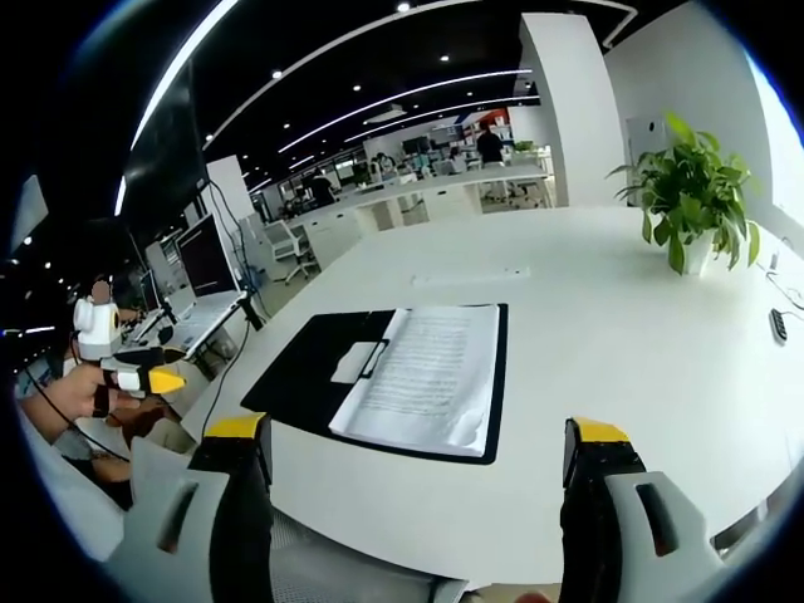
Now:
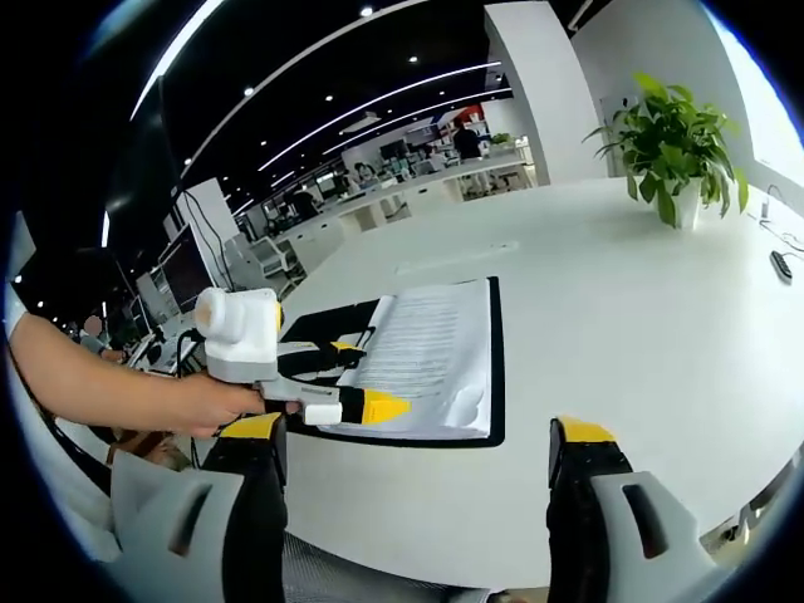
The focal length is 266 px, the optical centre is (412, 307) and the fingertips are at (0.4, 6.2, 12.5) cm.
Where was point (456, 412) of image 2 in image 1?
[458, 433]
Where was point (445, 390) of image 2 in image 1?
[450, 411]
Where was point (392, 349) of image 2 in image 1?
[404, 366]
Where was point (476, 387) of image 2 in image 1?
[477, 412]
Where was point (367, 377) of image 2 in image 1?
[380, 390]
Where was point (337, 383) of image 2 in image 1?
[351, 391]
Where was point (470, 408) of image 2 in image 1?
[470, 432]
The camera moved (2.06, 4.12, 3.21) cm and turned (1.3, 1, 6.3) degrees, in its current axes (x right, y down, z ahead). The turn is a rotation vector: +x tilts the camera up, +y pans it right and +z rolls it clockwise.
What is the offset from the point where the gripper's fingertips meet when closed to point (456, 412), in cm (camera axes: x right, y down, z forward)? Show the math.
Match in image 1: (458, 433)
Lens distortion: too large to triangulate
Estimated depth ≈ 24.8 cm
Right of the camera ≈ 4.4 cm
Down from the camera ≈ 10.5 cm
From the fingertips = (right, down, depth) - fingertips = (4.4, 10.5, 24.8) - (0.4, 6.2, 12.5) = (4.0, 4.3, 12.3) cm
Between the fingers? no
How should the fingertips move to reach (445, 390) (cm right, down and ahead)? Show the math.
Match in image 1: (450, 411)
Lens distortion: too large to triangulate
Estimated depth ≈ 28.2 cm
Right of the camera ≈ 3.6 cm
Down from the camera ≈ 9.1 cm
From the fingertips = (right, down, depth) - fingertips = (3.6, 9.1, 28.2) - (0.4, 6.2, 12.5) = (3.2, 2.9, 15.7) cm
Between the fingers? no
